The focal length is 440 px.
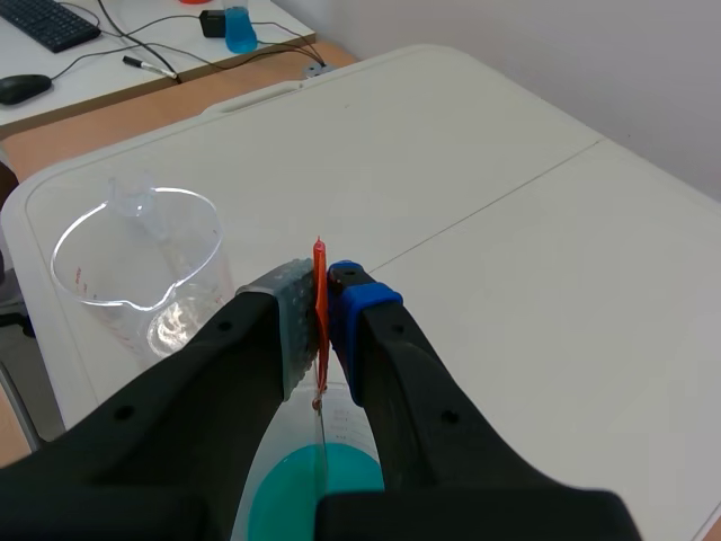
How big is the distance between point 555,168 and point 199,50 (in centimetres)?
83.9

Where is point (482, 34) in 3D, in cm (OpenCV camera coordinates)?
(18.1, -36.5, 68.3)

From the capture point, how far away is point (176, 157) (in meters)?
0.421

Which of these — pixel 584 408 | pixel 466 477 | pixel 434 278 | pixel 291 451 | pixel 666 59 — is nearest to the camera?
pixel 466 477

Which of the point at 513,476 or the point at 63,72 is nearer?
the point at 513,476

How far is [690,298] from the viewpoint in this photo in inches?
13.95

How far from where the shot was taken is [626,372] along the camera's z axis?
1.031 ft

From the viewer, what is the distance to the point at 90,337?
30.8cm

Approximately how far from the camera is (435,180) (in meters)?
0.427

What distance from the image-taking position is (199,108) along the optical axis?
83.8 cm

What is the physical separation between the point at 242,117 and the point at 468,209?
0.255 meters

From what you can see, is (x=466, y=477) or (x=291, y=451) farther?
(x=291, y=451)

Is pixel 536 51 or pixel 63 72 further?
pixel 63 72

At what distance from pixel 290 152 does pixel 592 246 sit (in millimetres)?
295

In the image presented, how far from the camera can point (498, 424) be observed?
0.289 meters

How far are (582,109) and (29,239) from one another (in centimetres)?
66.2

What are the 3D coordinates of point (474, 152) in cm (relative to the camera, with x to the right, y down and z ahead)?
(11.1, -11.9, 45.4)

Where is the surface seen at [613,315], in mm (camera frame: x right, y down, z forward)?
(193, 37, 343)

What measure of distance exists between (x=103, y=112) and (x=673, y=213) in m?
0.920

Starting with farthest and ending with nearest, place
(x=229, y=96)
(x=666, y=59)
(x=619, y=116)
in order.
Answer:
(x=229, y=96) → (x=619, y=116) → (x=666, y=59)

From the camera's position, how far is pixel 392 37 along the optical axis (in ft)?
2.783

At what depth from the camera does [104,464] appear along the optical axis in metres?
0.054

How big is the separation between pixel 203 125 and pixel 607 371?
16.93 inches
